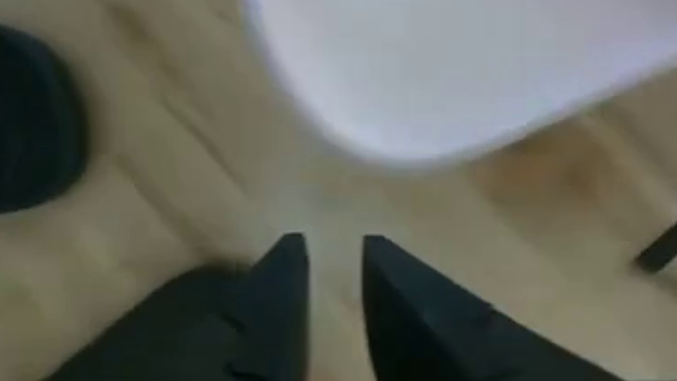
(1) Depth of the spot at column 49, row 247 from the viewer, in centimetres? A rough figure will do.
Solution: 32 centimetres
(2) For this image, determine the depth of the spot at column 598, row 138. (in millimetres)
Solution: 298 millimetres
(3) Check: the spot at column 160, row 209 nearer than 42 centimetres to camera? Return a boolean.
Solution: true
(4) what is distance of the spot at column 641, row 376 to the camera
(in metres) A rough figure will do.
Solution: 0.30 metres
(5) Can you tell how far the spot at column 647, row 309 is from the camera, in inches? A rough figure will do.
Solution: 12 inches
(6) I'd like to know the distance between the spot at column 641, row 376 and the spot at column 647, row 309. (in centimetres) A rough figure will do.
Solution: 3 centimetres
